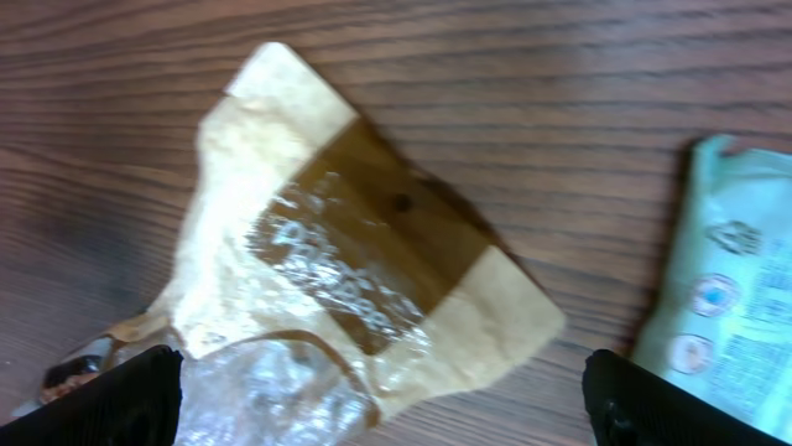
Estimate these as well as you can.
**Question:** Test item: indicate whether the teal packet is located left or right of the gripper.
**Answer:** right

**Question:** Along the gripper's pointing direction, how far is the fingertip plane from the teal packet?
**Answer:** 0.8 in

